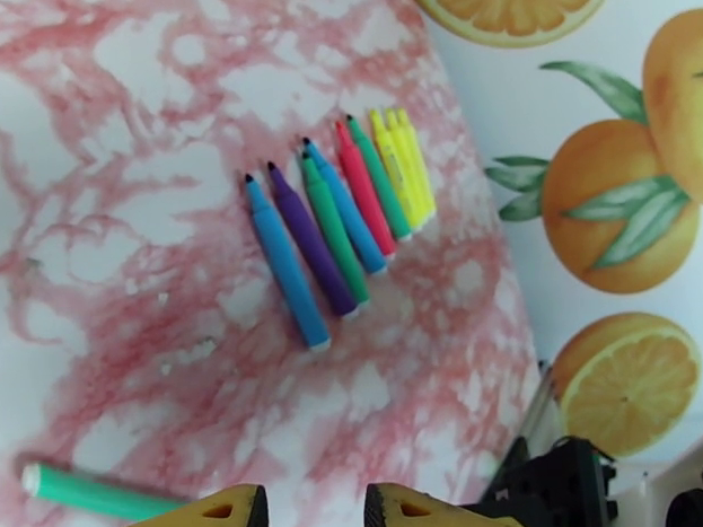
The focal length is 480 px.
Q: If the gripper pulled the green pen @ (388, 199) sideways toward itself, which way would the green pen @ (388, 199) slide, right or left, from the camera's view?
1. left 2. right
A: 1
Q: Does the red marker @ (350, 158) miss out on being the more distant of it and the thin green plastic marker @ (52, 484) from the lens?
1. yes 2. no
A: 2
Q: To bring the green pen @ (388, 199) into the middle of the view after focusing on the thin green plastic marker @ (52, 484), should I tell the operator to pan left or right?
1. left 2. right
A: 2
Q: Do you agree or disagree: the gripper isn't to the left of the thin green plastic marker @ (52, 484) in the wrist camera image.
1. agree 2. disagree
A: 1
